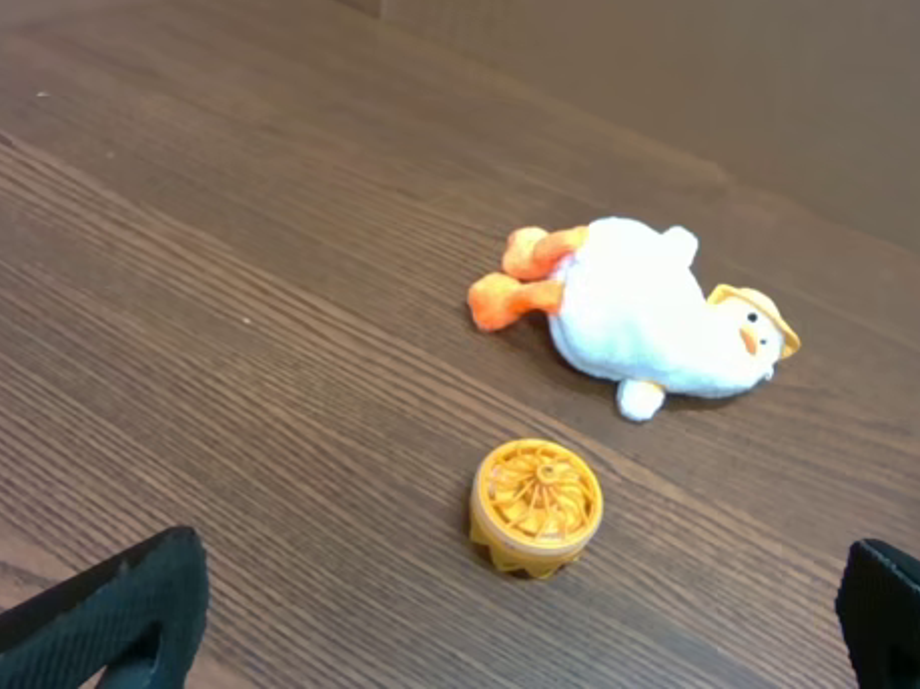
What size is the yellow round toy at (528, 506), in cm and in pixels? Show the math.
Real size ≈ 5.0 cm
Edge pixels: (471, 494), (599, 522)
Apparent size = √((599 - 471)² + (522 - 494)²) = 131 px
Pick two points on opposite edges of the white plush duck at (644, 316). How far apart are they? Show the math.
Real size ≈ 15.1 cm
Edge pixels: (512, 236), (755, 384)
Apparent size = √((755 - 512)² + (384 - 236)²) = 285 px
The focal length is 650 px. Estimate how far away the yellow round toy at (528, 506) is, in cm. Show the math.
Distance = focal length × real size / apparent size = 650 × 5.0 / 131 = 24.8 cm
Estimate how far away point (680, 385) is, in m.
0.327
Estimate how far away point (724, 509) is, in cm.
30.1
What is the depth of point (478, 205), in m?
0.442
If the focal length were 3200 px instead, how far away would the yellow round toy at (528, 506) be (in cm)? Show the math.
Distance = focal length × real size / apparent size = 3200 × 5.0 / 131 = 122.1 cm
